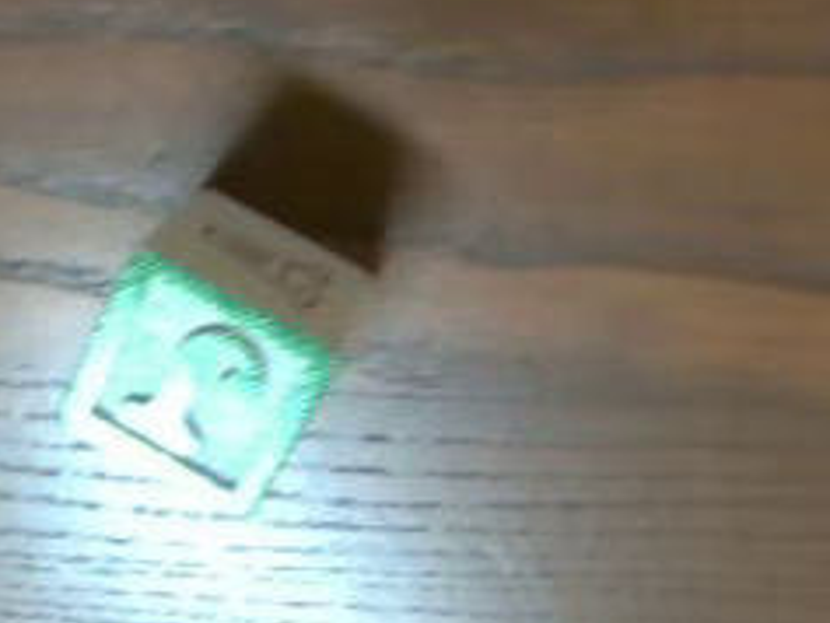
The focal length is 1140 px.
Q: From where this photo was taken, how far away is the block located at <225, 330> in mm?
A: 143
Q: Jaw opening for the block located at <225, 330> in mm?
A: 29
